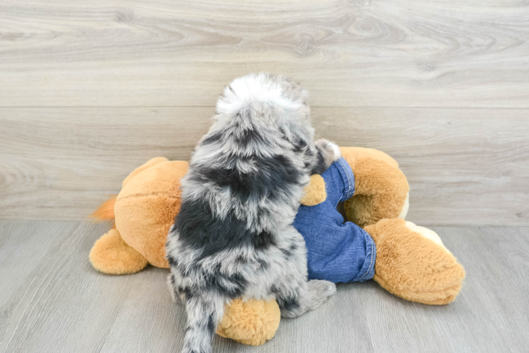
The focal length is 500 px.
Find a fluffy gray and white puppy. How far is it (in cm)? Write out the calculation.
Location: (246, 207)
Opposite edges: (207, 352), (276, 75)
Apparent span = √((276 − 207)² + (352 − 75)²) = 285 px
Real span ≈ 28.0 cm
Distance from the camera = focal length × real span ÷ apparent span = 500 × 28.0 ÷ 285 = 49.1 cm
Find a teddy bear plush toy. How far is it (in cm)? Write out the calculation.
Location: (318, 225)
Opposite edges: (94, 214), (445, 247)
Apparent span = √((445 − 94)² + (247 − 214)²) = 353 px
Real span ≈ 40.8 cm
Distance from the camera = focal length × real span ÷ apparent span = 500 × 40.8 ÷ 353 = 57.8 cm
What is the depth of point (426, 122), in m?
0.641
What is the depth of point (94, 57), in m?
0.631
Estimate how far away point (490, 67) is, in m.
0.615
